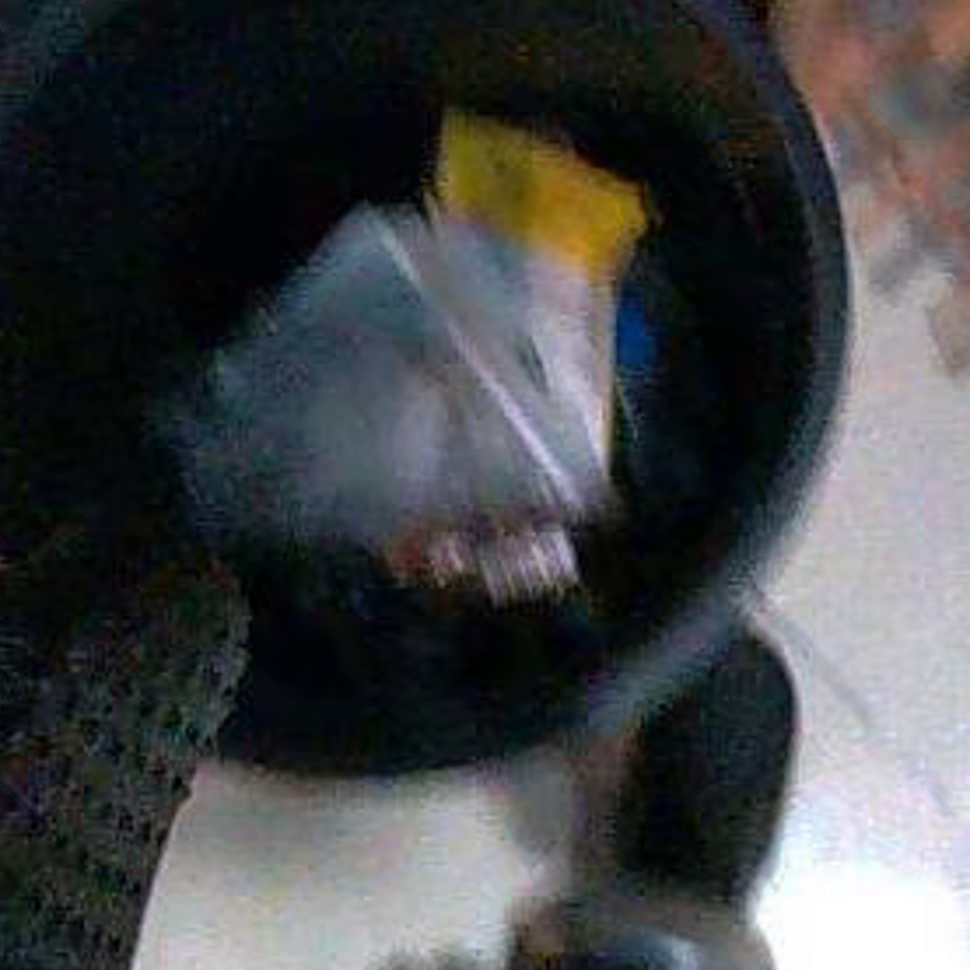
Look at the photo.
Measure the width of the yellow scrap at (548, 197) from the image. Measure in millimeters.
approximately 33mm
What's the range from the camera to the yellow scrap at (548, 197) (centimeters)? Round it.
approximately 46cm
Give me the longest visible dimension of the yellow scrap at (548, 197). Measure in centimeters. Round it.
approximately 7cm
